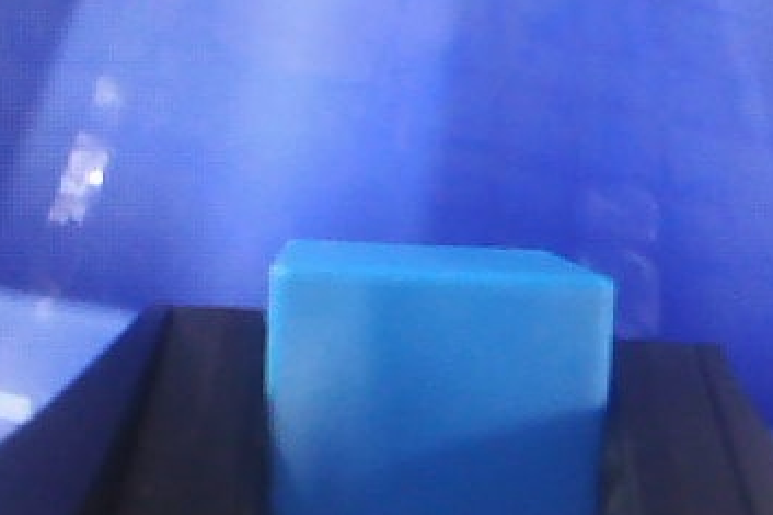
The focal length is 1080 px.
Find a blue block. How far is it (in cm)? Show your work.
Location: (432, 373)
Edge pixels: (273, 428), (599, 441)
Size in the image = √((599 − 273)² + (441 − 428)²) = 326 px
Real size ≈ 3.0 cm
Depth = focal length × real size ÷ size in the image = 1080 × 3.0 ÷ 326 = 9.9 cm
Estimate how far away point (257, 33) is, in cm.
39.4
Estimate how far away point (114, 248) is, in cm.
33.7
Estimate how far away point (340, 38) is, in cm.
40.2
